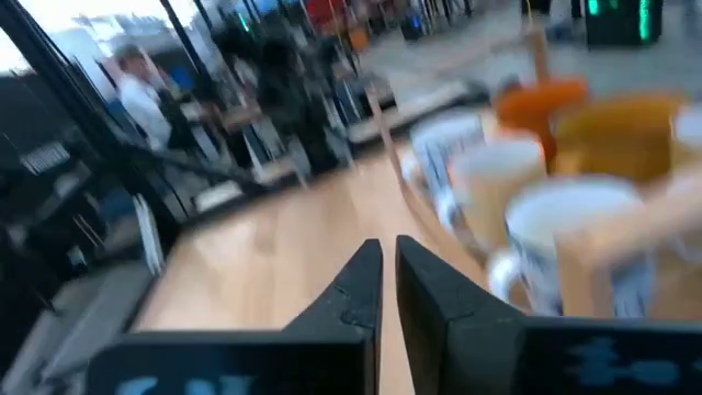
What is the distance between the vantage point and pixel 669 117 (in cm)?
32.1

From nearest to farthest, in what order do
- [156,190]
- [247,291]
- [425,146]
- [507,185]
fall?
[507,185], [425,146], [247,291], [156,190]

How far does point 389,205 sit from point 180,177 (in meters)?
0.51

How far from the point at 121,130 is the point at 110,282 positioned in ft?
1.01

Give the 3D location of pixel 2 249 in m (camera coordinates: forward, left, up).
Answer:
(0.707, 0.701, -0.103)

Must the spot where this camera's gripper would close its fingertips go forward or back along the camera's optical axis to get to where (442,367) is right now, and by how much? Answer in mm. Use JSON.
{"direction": "back", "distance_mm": 44}

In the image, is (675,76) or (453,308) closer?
(453,308)

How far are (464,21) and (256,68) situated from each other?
15.896 feet

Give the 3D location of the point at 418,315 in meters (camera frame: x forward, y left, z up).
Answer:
(0.079, -0.015, -0.026)

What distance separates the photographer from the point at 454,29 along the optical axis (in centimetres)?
465.6

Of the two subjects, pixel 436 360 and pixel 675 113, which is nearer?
pixel 436 360

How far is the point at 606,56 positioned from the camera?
3057 millimetres

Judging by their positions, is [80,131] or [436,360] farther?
[80,131]

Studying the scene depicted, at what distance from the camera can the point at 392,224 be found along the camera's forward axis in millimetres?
515

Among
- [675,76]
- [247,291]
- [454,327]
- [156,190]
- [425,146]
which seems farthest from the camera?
[675,76]

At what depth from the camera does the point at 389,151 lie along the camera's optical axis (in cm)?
58.2

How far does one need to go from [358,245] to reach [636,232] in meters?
0.39

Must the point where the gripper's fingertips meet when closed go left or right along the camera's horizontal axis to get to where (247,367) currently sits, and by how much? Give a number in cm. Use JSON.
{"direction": "left", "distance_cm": 2.1}

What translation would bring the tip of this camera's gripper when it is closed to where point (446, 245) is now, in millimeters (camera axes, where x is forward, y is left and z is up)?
(306, -100, -36)

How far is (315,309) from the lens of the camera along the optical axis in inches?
2.52

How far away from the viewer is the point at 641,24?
9.234 feet

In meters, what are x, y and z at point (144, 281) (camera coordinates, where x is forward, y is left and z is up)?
(0.664, 0.391, -0.157)

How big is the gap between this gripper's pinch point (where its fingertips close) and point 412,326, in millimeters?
29

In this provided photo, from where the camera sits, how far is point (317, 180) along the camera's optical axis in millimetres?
764

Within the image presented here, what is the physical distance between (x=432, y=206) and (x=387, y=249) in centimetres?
8.5

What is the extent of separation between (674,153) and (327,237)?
1.352 ft

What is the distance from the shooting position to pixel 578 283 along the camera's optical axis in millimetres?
132
